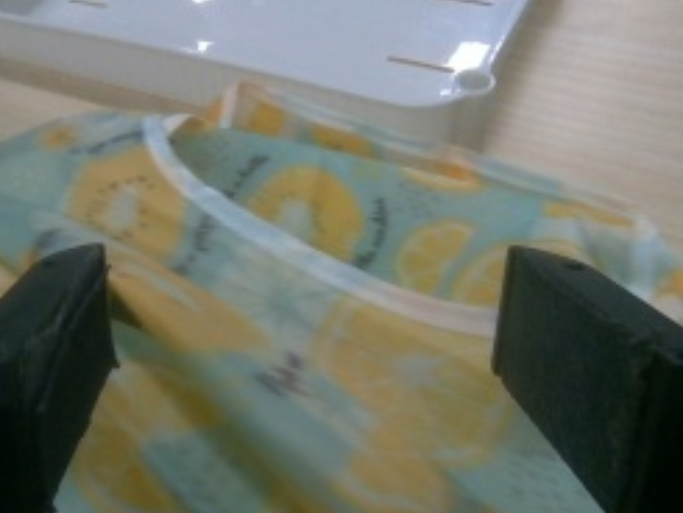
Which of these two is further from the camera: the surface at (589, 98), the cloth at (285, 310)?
That would be the surface at (589, 98).
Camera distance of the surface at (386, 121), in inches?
Somewhere near 10.2 inches.
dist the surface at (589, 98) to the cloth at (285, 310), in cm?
Just about 20.1 centimetres.
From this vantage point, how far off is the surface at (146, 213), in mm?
194 millimetres from the camera.
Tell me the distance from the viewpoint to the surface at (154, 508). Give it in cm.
The surface at (154, 508) sits about 15.9 centimetres away.
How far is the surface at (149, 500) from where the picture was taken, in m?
Its depth is about 0.160 metres.
